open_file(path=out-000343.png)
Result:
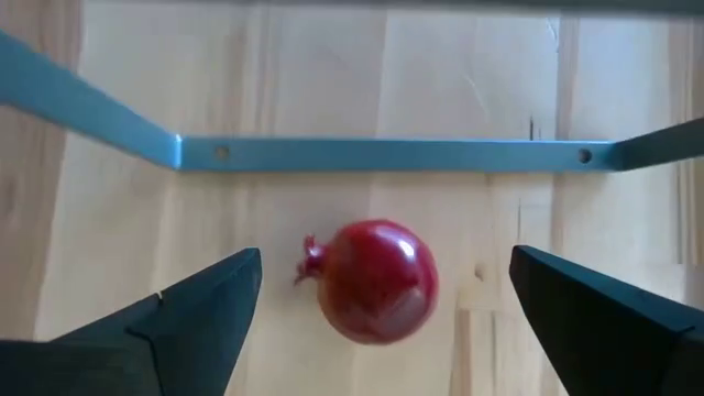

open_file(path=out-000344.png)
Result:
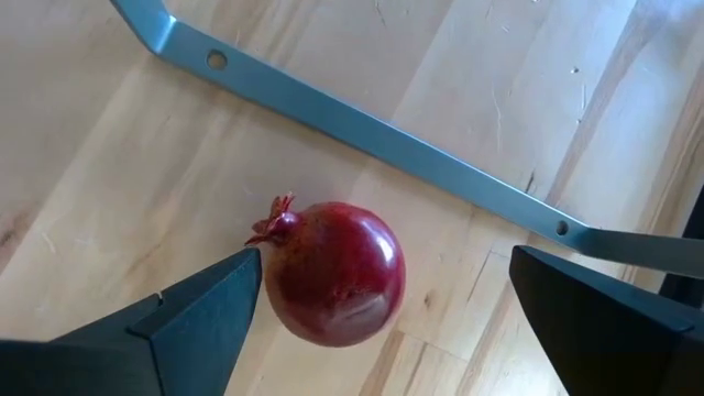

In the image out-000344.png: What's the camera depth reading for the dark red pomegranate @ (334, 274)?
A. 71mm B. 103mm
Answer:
B
